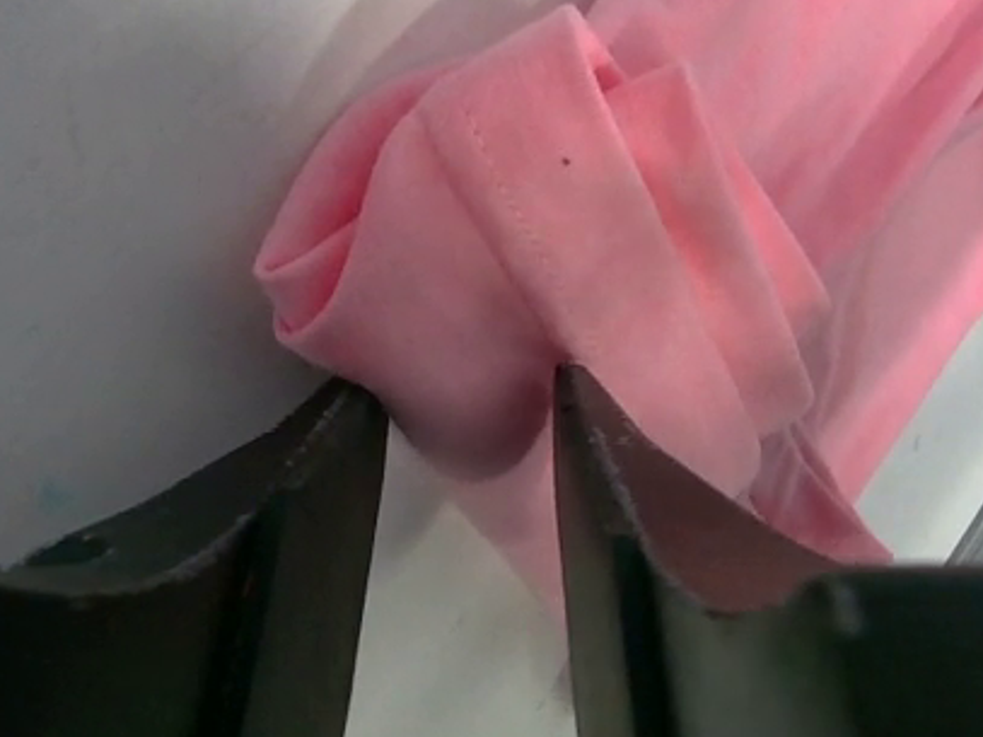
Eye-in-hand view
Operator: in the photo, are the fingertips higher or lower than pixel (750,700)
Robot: higher
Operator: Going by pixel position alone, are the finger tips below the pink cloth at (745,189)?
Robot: yes
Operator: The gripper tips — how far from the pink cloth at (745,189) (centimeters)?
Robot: 5.6
